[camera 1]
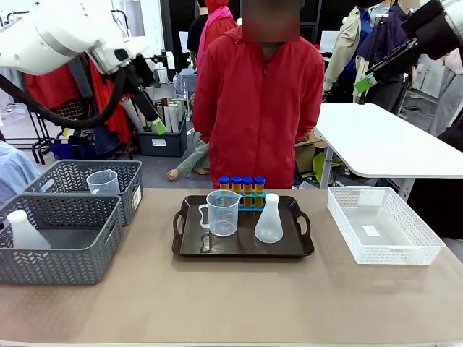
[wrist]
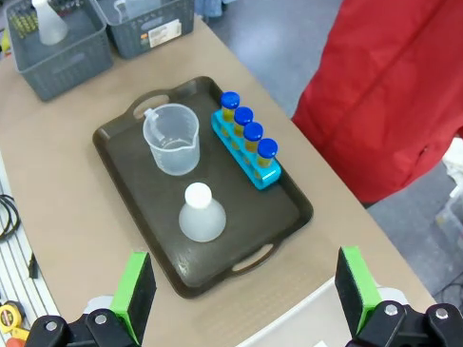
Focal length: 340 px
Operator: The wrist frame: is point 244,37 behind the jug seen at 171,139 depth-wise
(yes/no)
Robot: Yes
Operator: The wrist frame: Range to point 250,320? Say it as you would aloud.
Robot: Five hundred fifty-eight millimetres
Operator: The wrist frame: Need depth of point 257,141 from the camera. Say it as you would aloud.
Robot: Five hundred seventy-two millimetres
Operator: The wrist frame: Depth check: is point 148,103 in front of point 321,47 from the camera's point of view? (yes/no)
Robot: Yes
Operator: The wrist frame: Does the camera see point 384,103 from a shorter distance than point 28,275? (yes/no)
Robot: Yes
